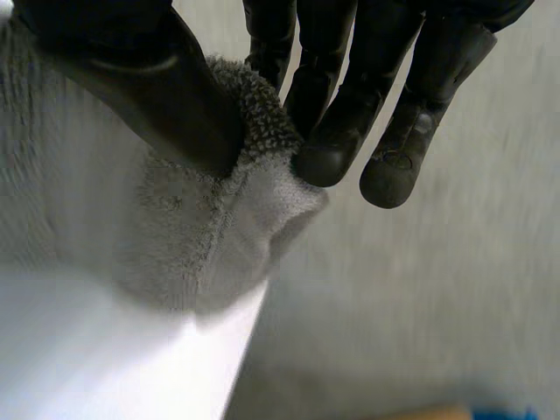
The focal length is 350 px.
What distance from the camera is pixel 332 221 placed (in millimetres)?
650

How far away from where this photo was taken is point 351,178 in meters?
0.612
